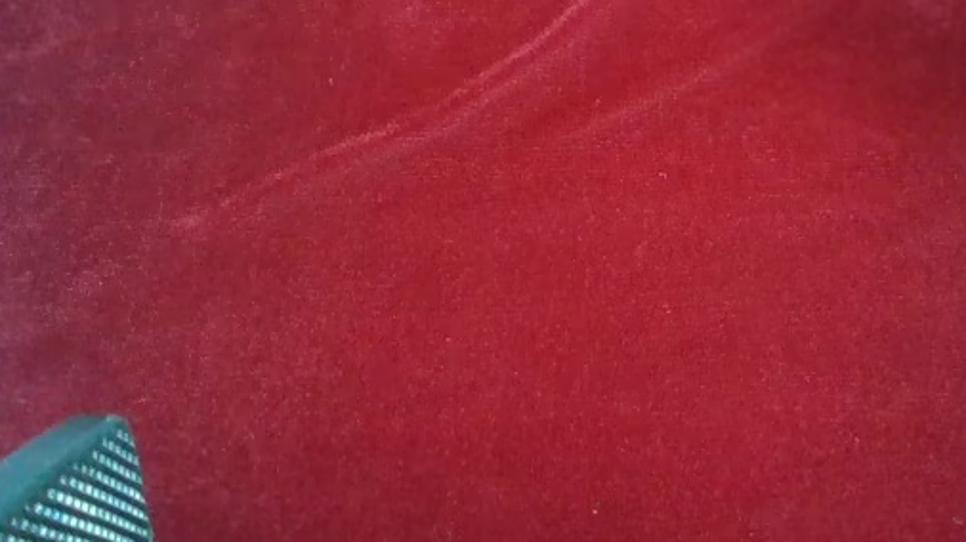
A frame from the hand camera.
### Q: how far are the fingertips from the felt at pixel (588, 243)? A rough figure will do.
around 30 cm

